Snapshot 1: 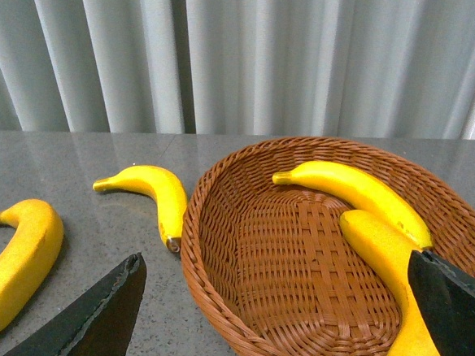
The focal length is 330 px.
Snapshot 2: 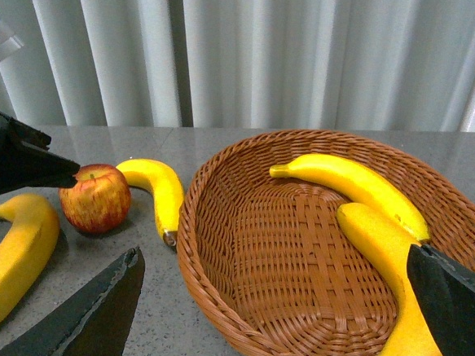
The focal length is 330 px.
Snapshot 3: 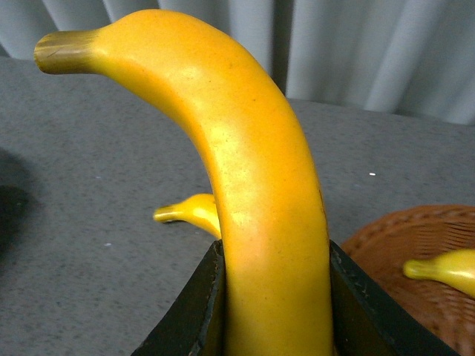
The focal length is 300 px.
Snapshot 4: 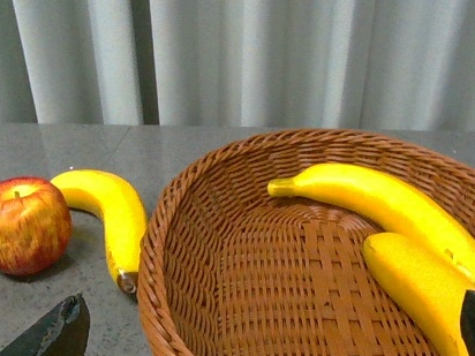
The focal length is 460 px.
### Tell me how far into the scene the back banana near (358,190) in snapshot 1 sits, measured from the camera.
The depth is 36.2 cm.

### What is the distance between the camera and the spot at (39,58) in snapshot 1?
The camera is 61.7 cm from the spot at (39,58) in snapshot 1.

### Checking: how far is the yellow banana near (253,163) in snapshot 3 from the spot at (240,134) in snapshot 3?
It comes to 0.9 cm.

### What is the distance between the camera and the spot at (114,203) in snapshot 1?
Close to 41.9 cm.

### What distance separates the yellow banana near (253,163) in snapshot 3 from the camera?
Roughly 8.1 cm.

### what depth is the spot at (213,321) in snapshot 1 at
Roughly 18.3 cm from the viewpoint.

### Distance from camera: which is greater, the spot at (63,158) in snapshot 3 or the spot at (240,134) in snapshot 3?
The more distant is the spot at (63,158) in snapshot 3.

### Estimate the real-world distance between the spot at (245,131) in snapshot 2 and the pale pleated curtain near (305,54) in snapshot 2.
18.0 cm or so.

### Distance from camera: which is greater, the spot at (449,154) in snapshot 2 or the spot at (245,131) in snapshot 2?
The spot at (245,131) in snapshot 2 is farther.

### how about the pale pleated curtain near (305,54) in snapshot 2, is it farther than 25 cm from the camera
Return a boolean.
True

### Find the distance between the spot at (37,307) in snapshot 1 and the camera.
Roughly 27.4 cm.

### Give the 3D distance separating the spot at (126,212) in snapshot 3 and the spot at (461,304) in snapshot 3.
32.8 cm or so.

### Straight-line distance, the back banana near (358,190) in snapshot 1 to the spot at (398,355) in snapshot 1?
About 20.1 cm.

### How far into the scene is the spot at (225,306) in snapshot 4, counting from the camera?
30.4 cm from the camera.

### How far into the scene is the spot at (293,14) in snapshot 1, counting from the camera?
I'd say 56.5 cm.

